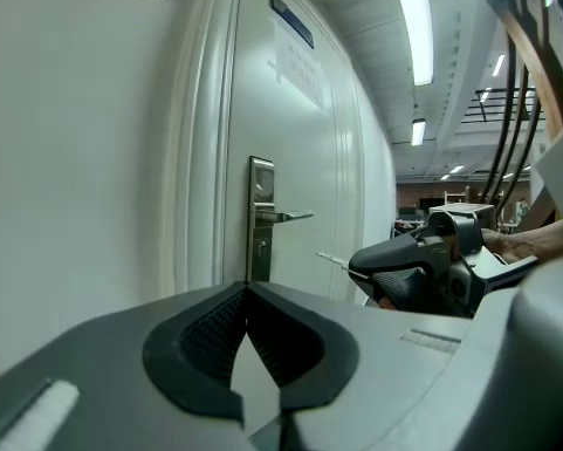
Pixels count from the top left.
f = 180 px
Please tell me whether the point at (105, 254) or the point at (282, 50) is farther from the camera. point at (282, 50)
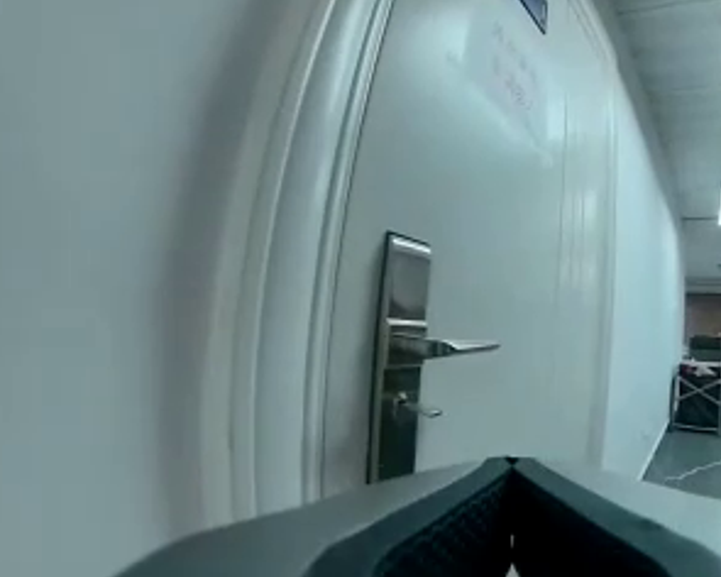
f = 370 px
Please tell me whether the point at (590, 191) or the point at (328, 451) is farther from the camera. point at (590, 191)
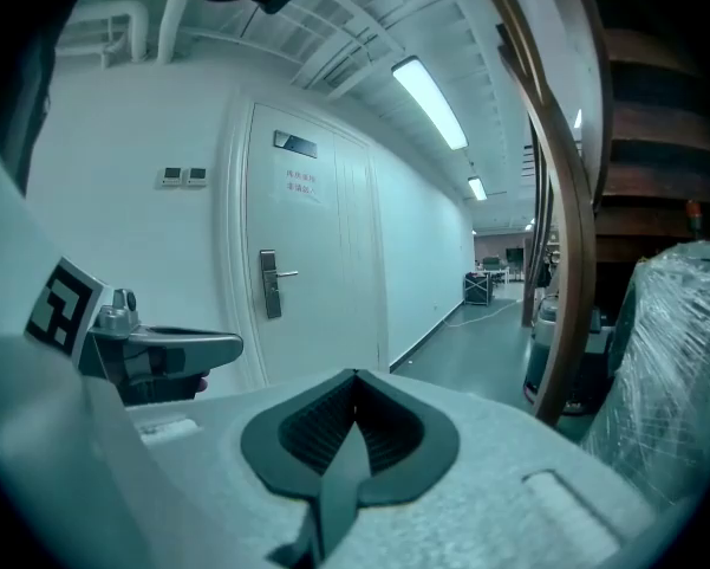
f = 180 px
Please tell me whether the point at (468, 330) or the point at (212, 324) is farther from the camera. point at (468, 330)
